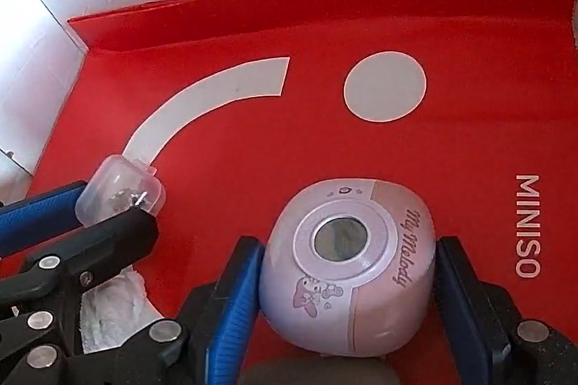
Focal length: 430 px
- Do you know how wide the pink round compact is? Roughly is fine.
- 4 cm.
